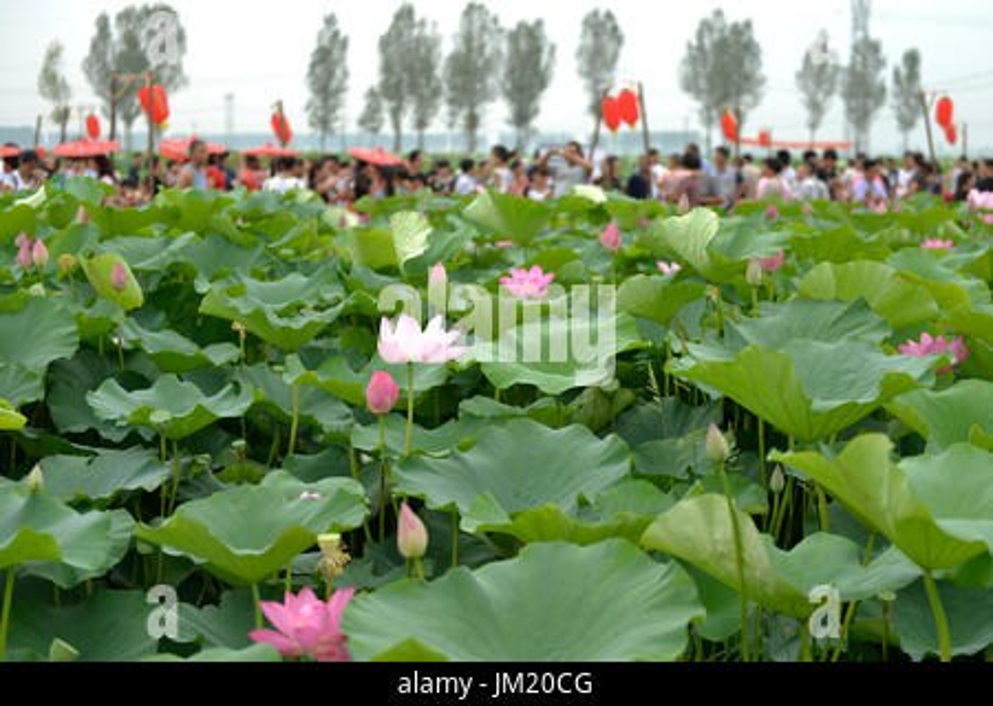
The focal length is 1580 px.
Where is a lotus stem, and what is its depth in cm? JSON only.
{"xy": [738, 561], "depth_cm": 266.6}
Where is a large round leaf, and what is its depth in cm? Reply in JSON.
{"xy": [532, 612], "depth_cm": 261.7}
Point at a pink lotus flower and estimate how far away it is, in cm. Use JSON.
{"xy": [307, 625], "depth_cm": 252.3}
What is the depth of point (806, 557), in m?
2.888
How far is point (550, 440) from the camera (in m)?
3.426
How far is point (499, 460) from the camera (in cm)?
338.9
